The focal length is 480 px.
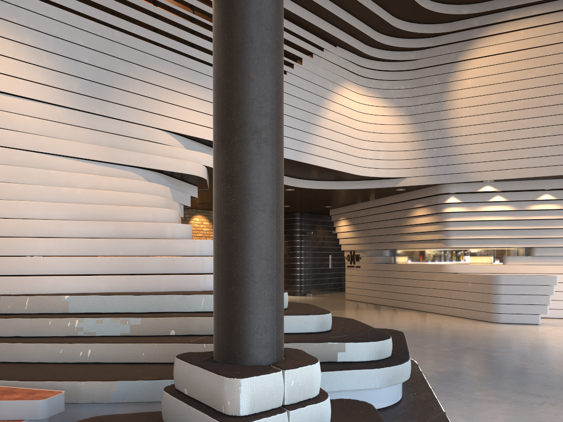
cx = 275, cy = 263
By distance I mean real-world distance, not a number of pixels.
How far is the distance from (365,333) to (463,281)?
6286mm

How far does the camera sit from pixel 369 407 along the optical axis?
9.46 feet

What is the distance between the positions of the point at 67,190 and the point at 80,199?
148 millimetres

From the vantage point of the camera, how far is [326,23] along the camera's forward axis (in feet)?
27.9

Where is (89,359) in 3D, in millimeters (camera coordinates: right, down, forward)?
(-1524, 787, 3961)

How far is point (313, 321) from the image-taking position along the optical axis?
439cm

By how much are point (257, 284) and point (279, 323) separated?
0.82 ft

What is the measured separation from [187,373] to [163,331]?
185 cm

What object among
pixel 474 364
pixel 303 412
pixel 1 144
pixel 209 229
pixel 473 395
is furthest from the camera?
pixel 209 229

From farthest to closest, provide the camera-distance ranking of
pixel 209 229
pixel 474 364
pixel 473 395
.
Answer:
pixel 209 229
pixel 474 364
pixel 473 395

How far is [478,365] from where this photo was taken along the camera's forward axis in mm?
5552

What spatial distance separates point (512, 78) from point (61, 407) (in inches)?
365

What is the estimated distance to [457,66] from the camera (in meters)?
9.41

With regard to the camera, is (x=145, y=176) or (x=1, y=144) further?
(x=145, y=176)

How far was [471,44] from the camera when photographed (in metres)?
9.25

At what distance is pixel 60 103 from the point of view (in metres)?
5.20

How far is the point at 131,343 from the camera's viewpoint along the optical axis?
156 inches

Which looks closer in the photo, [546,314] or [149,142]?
[149,142]

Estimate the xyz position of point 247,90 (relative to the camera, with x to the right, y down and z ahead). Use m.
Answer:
(-0.14, -0.85, 2.39)

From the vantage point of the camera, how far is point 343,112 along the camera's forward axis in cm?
924

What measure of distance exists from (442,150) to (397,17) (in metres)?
2.64

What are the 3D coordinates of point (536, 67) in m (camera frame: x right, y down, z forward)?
(4.73, -3.55, 8.78)
